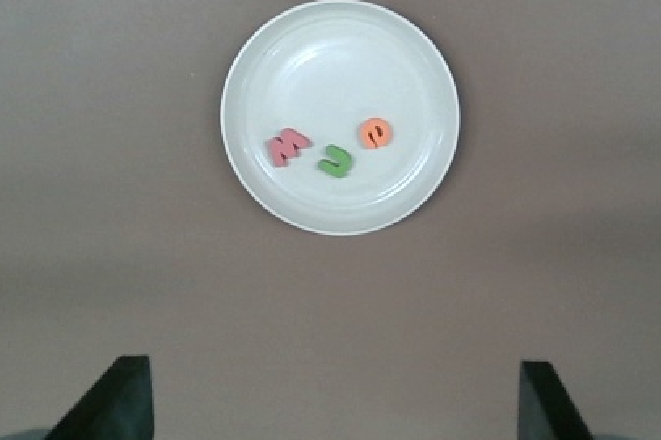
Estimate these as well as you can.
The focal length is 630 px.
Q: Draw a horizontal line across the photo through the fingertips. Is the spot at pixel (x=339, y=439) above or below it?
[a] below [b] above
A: [a]
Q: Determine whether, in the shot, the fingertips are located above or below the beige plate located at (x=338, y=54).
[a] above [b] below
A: [b]
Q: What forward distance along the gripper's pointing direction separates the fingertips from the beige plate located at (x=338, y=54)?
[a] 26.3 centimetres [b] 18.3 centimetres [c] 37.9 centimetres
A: [c]
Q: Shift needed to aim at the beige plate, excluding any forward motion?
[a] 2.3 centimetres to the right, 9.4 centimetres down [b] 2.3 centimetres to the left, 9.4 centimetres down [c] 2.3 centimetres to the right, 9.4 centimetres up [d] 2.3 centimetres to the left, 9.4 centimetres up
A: [d]
